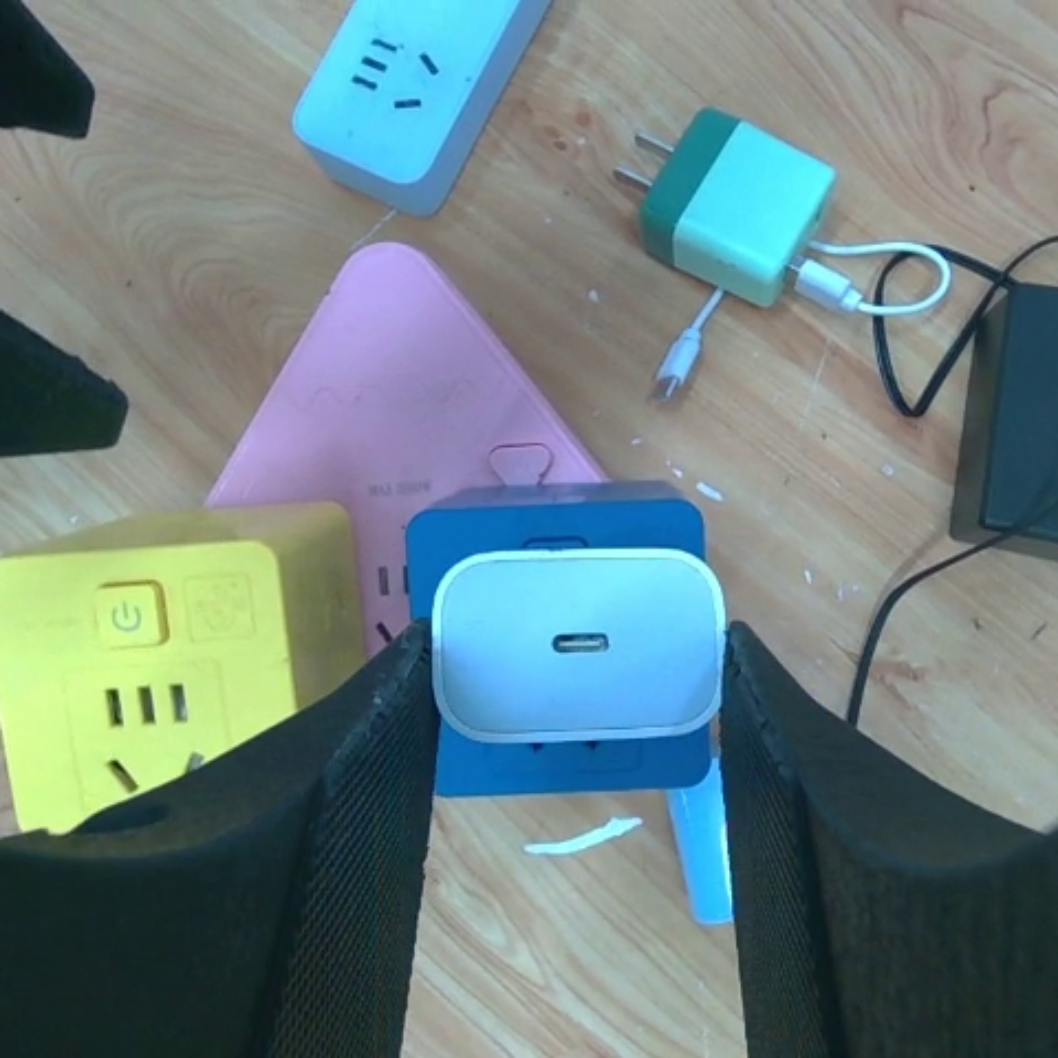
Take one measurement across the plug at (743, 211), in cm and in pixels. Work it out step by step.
True span ≈ 4.7 cm
Endpoints: (660, 170), (808, 243)
Apparent span = √((808 - 660)² + (243 - 170)²) = 165 px
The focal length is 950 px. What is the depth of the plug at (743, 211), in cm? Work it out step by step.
Distance = focal length · true span / apparent span = 950 · 4.7 / 165 = 27.1 cm
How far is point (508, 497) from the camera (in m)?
0.20
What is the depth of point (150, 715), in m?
0.19
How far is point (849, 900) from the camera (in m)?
0.06
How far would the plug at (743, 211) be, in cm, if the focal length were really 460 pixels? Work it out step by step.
Distance = focal length · true span / apparent span = 460 · 4.7 / 165 = 13.1 cm
